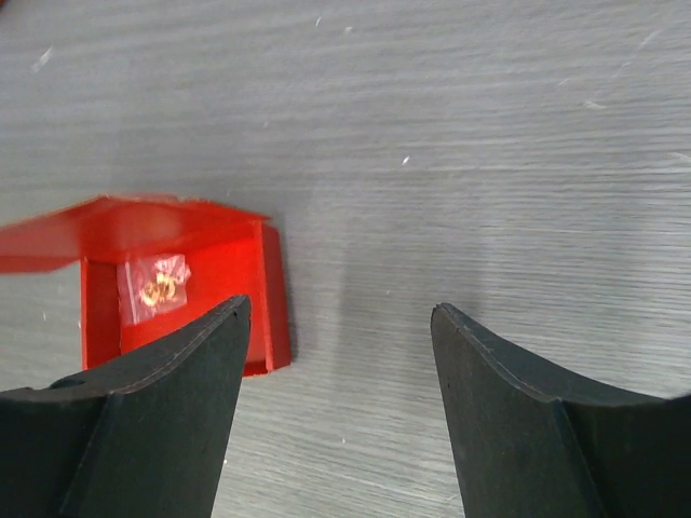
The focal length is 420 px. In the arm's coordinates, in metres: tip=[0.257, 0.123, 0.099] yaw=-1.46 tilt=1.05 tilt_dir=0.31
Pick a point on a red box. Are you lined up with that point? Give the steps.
Red box: at (229, 245)
Spot straight below the gripper: (393, 313)
Offset right in the image ~ -0.102 m
Offset up in the image ~ 0.042 m
Image right, in the arm's axes = (cos(yaw), sin(yaw)) = (cos(-1.46), sin(-1.46)) = (0.111, -0.994)
Image up, in the arm's axes = (-sin(yaw), cos(yaw)) = (0.994, 0.111)
Move = offset right * image right + offset up * image up = -0.102 * (0.111, -0.994) + 0.042 * (0.994, 0.111) = (0.030, 0.106) m
Target = tip + move = (0.257, 0.123) + (0.030, 0.106) = (0.287, 0.229) m
Distance to move = sqrt(0.030**2 + 0.106**2) = 0.110 m
Lined up (within 0.02 m)? 0.110 >= 0.02, so no
